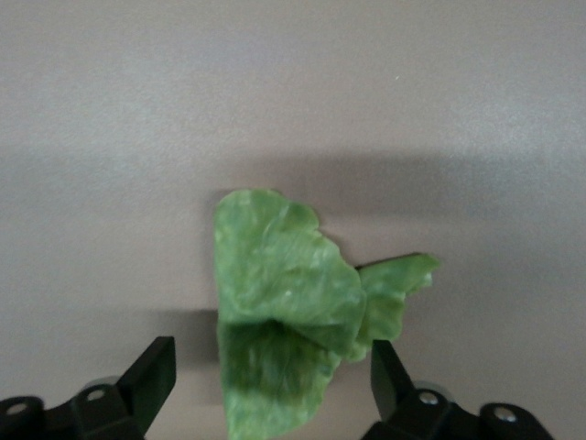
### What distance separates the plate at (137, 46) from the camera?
No plate visible.

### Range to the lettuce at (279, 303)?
~16.0 cm.

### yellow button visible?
No.

